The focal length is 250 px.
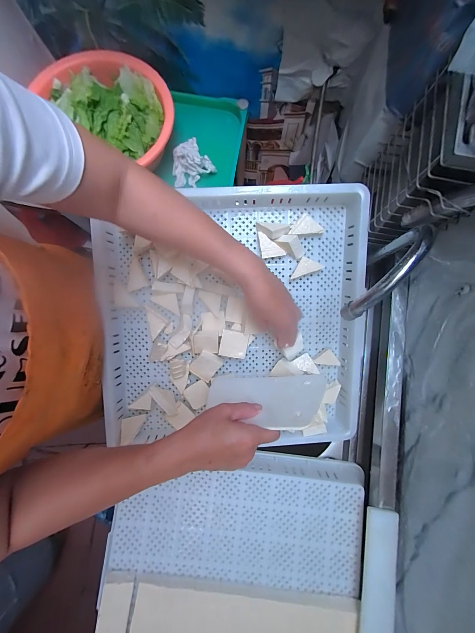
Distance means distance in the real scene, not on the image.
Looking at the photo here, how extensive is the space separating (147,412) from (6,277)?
0.360 metres

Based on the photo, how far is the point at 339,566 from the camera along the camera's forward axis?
1.404 feet

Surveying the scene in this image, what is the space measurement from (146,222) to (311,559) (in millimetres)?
605

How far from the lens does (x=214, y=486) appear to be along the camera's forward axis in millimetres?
444

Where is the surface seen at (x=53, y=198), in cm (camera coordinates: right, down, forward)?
(-16.8, -10.7, 22.4)

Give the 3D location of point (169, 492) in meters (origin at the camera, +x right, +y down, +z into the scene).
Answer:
(-0.122, 0.317, 0.442)

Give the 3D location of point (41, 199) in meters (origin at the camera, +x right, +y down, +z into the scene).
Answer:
(-0.177, -0.106, 0.223)

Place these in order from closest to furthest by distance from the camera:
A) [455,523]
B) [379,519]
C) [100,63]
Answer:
[455,523] < [379,519] < [100,63]

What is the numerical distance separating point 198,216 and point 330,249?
27.0 cm

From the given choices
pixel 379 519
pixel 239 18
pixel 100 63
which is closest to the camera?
pixel 379 519

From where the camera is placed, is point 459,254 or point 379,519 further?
point 379,519

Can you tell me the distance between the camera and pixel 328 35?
482 millimetres

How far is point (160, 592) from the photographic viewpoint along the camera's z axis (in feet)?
1.346

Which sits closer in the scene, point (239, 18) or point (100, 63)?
point (239, 18)

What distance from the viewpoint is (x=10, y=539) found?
251mm

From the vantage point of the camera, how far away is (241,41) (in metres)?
0.522

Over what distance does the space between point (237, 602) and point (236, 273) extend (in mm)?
532

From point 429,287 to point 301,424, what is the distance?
1.027ft

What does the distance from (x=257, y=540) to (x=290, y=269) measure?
49.1cm

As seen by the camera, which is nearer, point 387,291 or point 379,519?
point 387,291

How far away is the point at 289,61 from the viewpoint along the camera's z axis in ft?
1.807

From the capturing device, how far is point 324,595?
16.50 inches

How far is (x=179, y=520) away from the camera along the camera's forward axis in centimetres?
43.7
